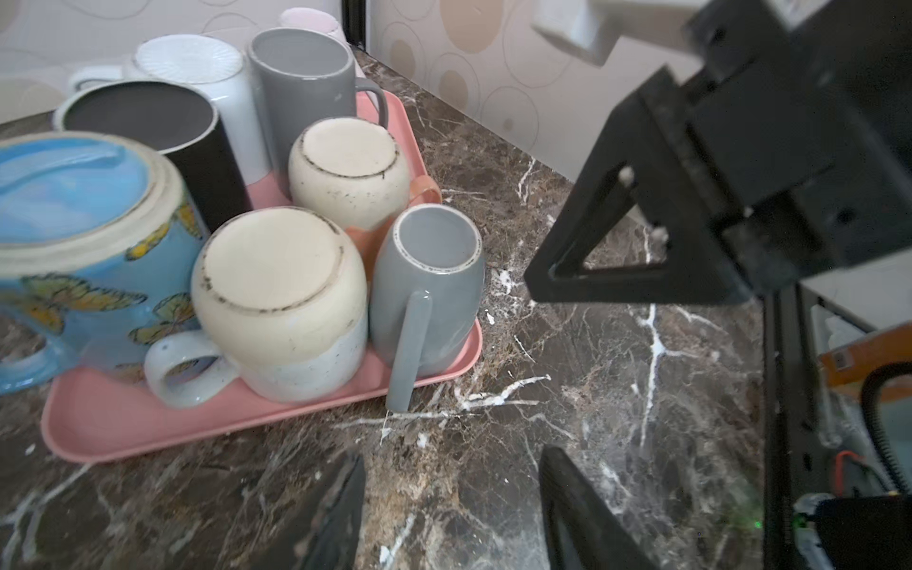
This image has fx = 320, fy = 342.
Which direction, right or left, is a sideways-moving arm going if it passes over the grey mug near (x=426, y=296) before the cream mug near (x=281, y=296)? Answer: left
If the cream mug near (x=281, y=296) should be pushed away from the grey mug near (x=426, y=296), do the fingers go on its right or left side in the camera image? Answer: right
